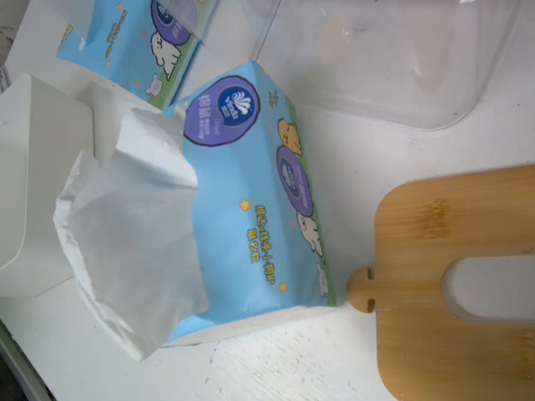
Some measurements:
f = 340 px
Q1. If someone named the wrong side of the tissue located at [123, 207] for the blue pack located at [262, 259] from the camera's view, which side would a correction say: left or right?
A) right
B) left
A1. A

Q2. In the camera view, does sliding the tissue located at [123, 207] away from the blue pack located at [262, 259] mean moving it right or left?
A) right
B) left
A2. B

